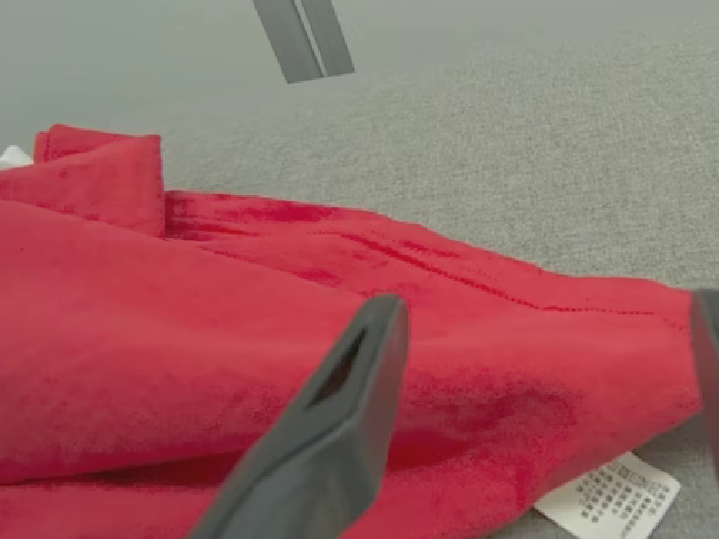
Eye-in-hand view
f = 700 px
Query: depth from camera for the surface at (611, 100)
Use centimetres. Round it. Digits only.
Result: 31
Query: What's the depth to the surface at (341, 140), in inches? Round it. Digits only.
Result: 14
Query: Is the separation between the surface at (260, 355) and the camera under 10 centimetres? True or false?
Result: False
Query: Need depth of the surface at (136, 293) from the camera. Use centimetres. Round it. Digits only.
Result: 22
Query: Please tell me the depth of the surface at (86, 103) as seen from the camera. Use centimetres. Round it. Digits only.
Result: 84
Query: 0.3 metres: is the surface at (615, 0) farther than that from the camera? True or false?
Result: True
